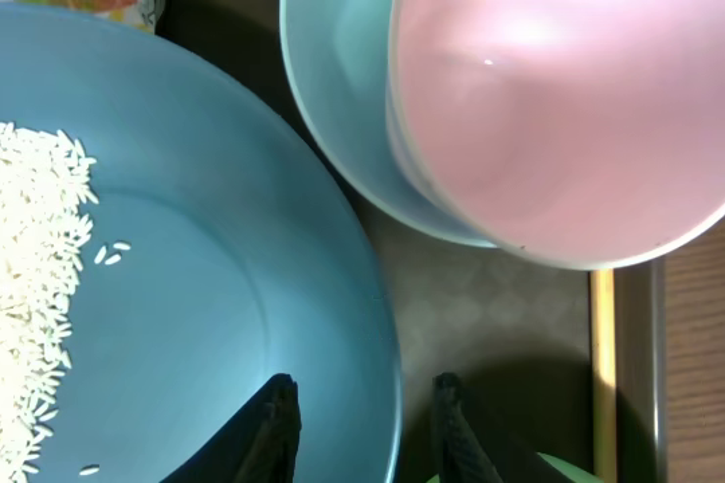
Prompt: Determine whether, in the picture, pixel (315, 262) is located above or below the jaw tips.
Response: above

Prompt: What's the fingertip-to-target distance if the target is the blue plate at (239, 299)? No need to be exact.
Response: 7 cm

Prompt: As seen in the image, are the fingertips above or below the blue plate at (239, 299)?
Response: below

